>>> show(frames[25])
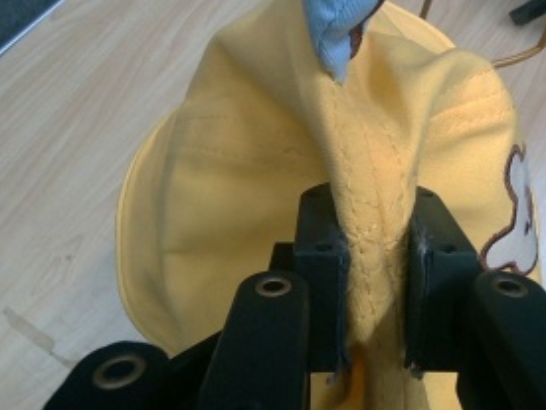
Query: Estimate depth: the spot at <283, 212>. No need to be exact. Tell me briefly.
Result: Looks like 15 centimeters.
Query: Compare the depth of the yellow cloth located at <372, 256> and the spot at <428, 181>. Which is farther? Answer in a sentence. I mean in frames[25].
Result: The spot at <428, 181> is farther.
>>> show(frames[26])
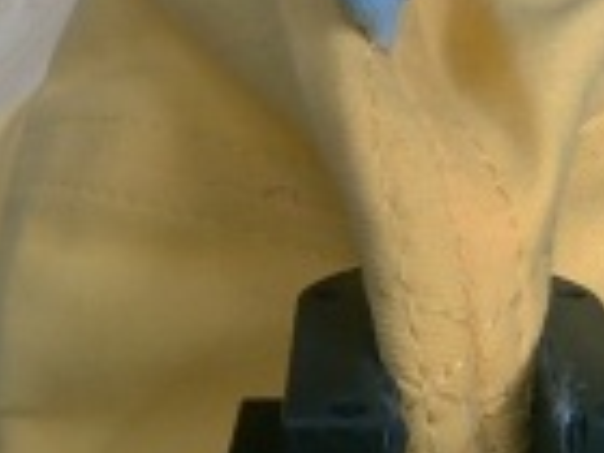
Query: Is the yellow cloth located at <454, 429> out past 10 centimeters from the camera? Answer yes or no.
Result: no
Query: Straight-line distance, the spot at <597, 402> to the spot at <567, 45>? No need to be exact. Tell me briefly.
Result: Roughly 5 centimeters in a straight line.
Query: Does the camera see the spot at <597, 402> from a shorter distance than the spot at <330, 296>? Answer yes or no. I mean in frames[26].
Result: yes
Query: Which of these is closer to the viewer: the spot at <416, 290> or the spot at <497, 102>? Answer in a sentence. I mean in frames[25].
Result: It looks like the spot at <416, 290> is nearer.
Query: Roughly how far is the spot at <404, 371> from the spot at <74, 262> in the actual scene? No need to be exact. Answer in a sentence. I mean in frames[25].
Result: It's about 37 centimeters.
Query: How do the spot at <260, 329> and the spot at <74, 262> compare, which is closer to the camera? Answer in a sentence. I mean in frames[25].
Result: The spot at <260, 329> is the nearer one.
